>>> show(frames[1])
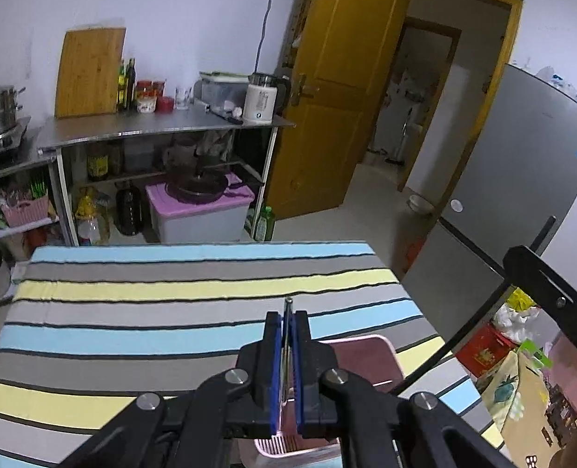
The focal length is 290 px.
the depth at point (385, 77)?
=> about 172.9 centimetres
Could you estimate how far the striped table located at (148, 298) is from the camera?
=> about 40.3 centimetres
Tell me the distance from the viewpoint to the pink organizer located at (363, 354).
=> about 28.1 centimetres
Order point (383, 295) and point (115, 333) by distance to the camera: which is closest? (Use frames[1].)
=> point (115, 333)
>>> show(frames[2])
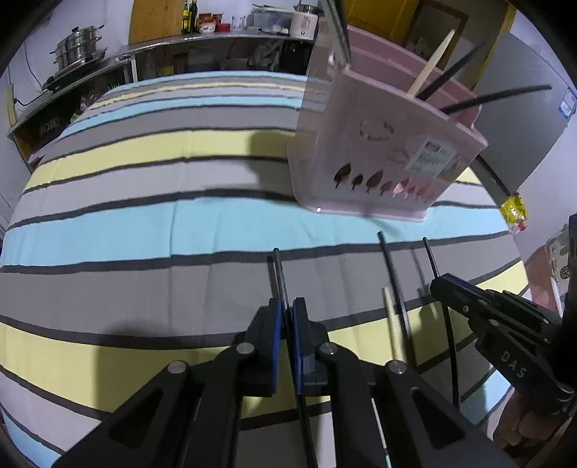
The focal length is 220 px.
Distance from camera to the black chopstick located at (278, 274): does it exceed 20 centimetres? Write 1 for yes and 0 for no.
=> 0
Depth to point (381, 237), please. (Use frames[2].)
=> about 17.3 centimetres
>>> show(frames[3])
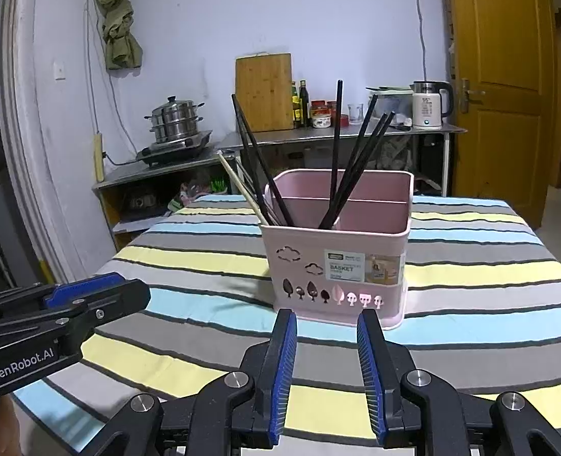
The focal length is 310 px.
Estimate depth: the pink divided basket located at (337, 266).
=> about 29.3 centimetres
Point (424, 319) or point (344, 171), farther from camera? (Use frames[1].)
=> point (344, 171)
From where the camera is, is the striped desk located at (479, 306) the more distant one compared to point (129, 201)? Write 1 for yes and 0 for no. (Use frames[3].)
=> 0
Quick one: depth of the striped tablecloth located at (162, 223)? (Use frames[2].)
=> about 14.1 centimetres
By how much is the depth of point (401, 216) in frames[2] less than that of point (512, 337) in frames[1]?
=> 82.5 centimetres
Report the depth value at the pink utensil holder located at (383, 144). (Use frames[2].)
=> about 12.4 centimetres
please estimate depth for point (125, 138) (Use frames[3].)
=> about 168.5 centimetres
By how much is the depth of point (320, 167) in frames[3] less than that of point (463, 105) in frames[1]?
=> 53.5 centimetres
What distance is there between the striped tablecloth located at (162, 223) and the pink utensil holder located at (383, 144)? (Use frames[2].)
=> about 16.1 centimetres
